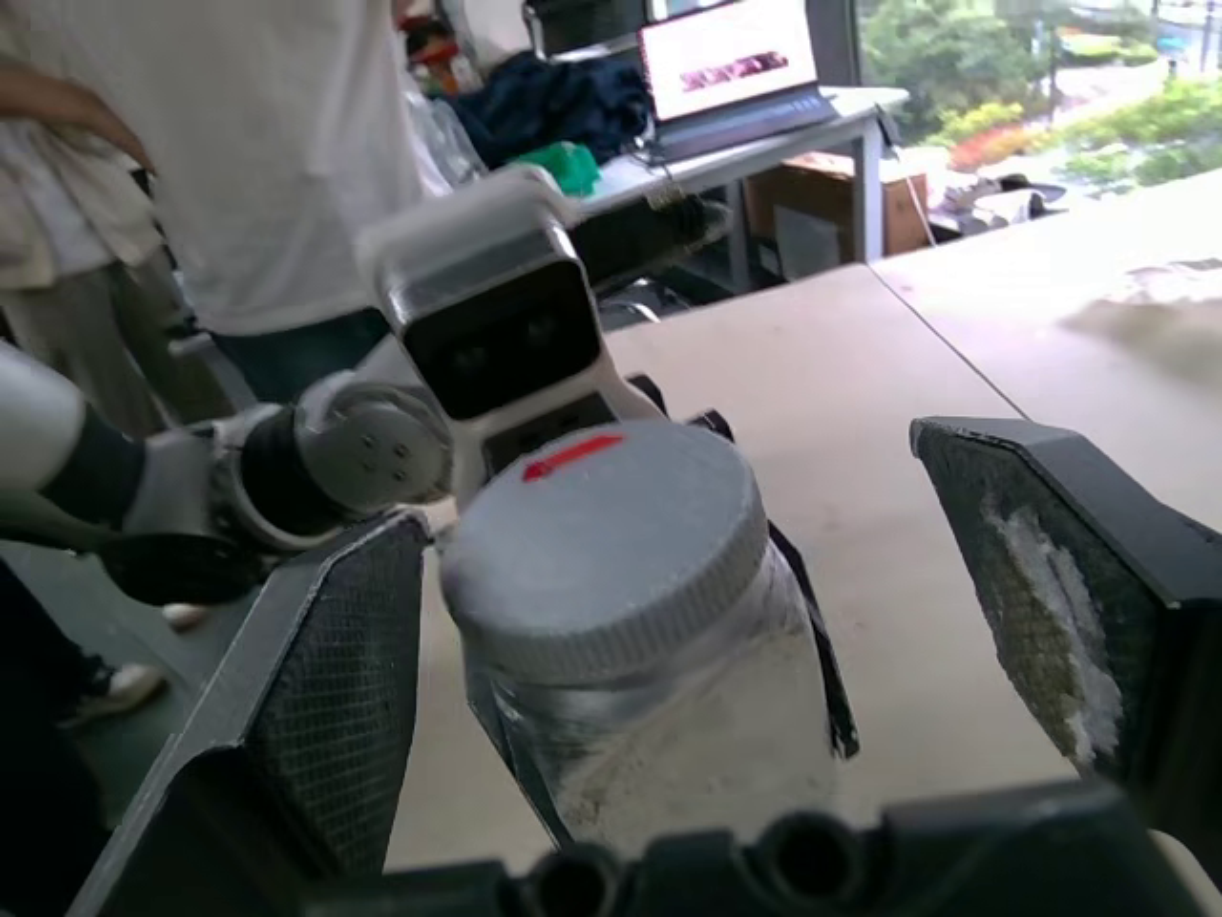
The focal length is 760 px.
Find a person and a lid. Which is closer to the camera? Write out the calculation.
Person: at (231, 155), depth: about 91.5 cm
Lid: at (600, 545), depth: about 9.4 cm
Comparison: 9.4 < 91.5
Answer: lid
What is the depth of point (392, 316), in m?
0.16
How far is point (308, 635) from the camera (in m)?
0.07
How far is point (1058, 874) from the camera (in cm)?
4.2
